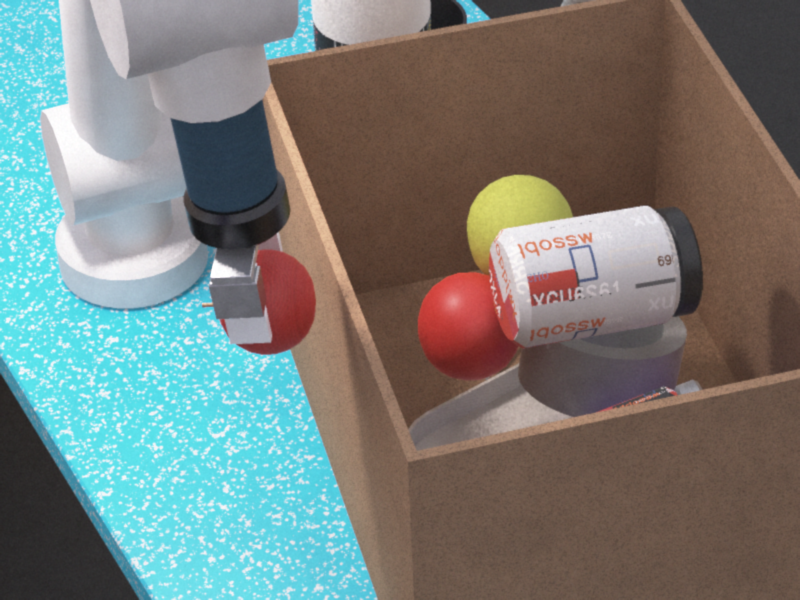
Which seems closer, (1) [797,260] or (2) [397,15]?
(1) [797,260]

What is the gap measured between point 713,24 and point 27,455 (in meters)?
1.327

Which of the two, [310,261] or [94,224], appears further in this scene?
[94,224]

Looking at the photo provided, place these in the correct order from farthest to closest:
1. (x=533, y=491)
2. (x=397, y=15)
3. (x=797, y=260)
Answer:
(x=397, y=15) → (x=797, y=260) → (x=533, y=491)

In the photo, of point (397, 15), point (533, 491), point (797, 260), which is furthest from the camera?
point (397, 15)

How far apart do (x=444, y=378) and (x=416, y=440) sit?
7.2 cm

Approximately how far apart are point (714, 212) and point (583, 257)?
21.2cm

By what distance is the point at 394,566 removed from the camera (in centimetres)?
138.1

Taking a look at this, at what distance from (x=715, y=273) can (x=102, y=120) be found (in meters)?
0.442

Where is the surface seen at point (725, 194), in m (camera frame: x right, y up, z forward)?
(0.221, 0.072, 1.560)

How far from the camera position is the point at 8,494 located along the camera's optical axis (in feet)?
9.338

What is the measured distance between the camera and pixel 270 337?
132.6cm

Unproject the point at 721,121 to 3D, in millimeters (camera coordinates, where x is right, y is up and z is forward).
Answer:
(215, 120, 1539)

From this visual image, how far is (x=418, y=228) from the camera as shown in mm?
1678

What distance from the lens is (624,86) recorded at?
5.394ft

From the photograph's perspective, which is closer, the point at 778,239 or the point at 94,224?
the point at 778,239

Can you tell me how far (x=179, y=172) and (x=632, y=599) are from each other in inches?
19.02

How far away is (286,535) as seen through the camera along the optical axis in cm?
152.3

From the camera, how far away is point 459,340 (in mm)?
1465

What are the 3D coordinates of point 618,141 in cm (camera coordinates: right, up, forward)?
(15.9, 11.6, 167.5)

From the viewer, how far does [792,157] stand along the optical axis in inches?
130.29

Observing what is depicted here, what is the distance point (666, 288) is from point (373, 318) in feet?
1.046

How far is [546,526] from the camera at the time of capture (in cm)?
132.4
